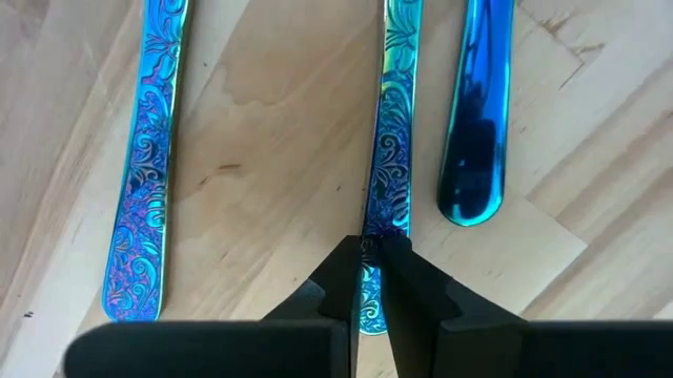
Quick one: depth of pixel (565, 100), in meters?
Maybe 0.10 meters.

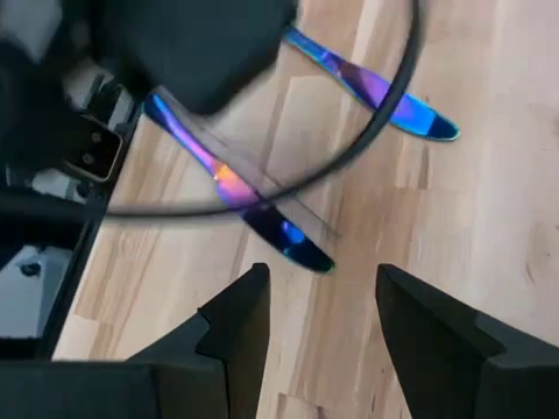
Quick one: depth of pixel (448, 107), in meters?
Maybe 0.22 meters.

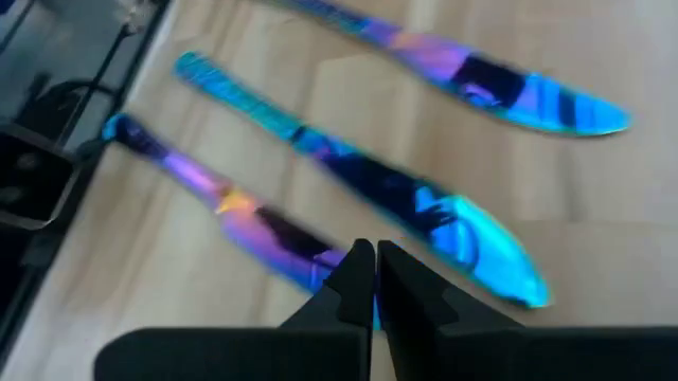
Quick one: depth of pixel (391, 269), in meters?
Maybe 0.08 meters.

